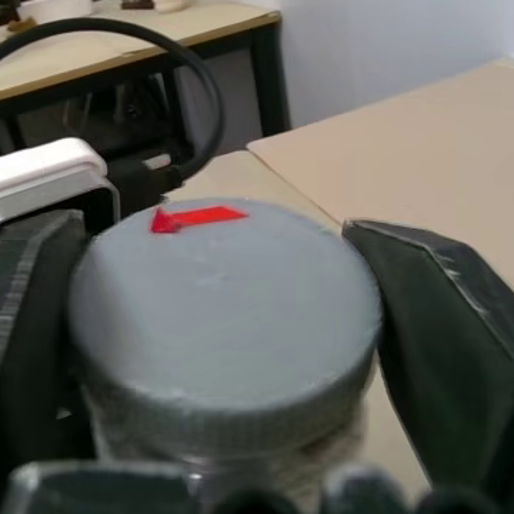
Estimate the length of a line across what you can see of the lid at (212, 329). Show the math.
Real size ~ 4.2 cm
Endpoints: (73, 329), (379, 329)
Size in pixels = 379 - 73 = 306 px
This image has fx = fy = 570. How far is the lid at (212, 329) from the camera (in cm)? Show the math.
Distance from the camera = focal length * real size / size in pixels = 570 * 4.2 / 306 = 7.8 cm
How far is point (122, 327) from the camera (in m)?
0.079
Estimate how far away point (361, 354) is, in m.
0.073
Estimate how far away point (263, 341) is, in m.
0.076
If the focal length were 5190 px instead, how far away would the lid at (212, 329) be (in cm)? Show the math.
Distance from the camera = focal length * real size / size in pixels = 5190 * 4.2 / 306 = 71.2 cm
